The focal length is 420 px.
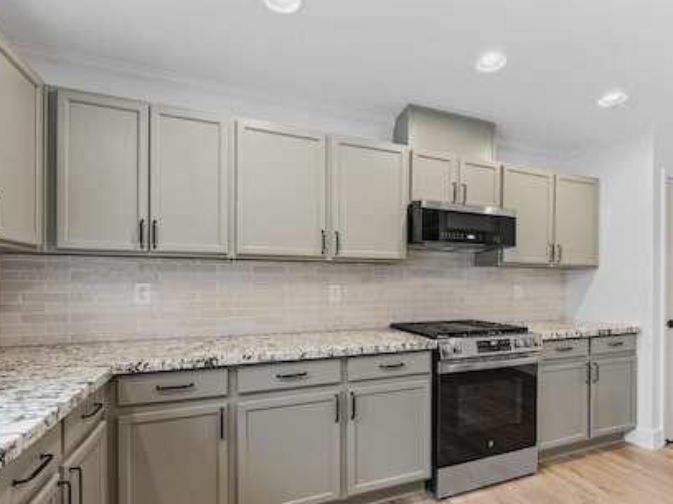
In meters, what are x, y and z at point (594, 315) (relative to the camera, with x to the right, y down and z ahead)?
(2.27, 0.56, 3.45)

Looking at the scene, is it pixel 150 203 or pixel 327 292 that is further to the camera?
pixel 327 292

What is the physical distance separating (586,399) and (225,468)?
2.55m

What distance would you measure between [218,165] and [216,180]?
8 centimetres

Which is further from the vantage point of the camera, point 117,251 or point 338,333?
point 338,333

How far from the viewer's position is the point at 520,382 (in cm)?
260

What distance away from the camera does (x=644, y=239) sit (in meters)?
3.08

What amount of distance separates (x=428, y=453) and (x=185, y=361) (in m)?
1.47

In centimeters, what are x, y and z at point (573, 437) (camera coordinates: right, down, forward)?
(174, 136, 282)

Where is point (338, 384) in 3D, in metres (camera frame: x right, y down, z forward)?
(0.02, 0.72, 2.20)

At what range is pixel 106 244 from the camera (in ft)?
7.26

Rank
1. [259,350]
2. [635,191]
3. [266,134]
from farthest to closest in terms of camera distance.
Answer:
[635,191]
[266,134]
[259,350]

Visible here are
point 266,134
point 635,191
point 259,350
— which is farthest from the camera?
point 635,191

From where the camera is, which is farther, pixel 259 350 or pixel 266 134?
pixel 266 134

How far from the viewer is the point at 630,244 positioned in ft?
10.4

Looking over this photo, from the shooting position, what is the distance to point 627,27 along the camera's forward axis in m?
1.97

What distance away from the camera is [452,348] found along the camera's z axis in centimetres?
238

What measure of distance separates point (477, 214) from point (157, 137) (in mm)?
1956

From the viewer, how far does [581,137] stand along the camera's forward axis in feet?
11.2

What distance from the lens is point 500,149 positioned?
359 cm

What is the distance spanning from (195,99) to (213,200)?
746 mm

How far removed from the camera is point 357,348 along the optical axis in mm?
2231

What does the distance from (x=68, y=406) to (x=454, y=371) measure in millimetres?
1867
